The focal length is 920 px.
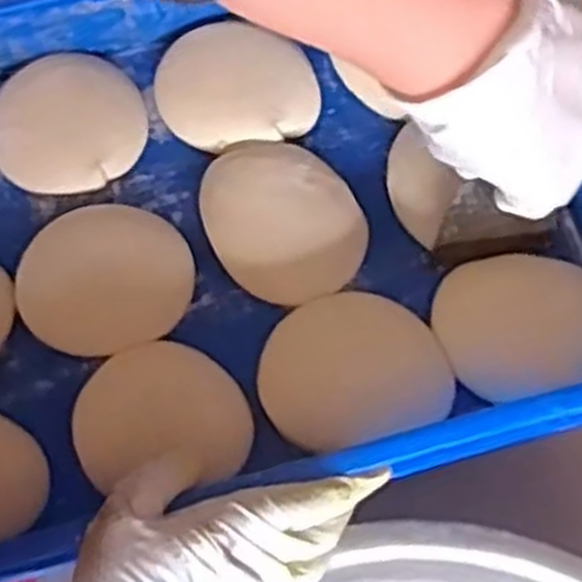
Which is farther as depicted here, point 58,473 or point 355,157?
point 355,157

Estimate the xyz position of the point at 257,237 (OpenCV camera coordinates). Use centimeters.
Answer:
(-1.9, -3.0, 51.5)

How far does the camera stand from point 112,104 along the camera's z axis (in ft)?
1.762

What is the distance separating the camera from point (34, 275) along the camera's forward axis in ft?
1.688

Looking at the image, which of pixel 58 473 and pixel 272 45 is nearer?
pixel 58 473

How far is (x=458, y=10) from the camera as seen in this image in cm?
32.1

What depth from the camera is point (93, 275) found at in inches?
20.14

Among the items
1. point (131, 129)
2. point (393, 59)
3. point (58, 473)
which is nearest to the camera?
point (393, 59)

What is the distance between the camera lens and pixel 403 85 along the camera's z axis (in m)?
0.335

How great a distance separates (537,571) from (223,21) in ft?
1.191

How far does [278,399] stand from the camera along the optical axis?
505 millimetres

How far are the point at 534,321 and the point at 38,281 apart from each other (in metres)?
0.301

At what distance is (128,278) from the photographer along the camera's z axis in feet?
1.680

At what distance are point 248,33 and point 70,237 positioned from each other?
0.166m

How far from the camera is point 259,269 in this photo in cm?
51.5

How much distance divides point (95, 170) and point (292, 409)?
18.2cm

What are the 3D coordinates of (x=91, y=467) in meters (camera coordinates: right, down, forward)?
(-0.108, 0.096, 0.488)

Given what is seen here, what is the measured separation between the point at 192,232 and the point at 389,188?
0.390ft

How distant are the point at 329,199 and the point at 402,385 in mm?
114

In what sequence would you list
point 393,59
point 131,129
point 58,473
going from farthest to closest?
point 131,129 → point 58,473 → point 393,59

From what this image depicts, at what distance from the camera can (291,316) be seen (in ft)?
1.706

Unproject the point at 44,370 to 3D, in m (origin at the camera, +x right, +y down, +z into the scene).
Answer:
(-0.139, 0.045, 0.508)
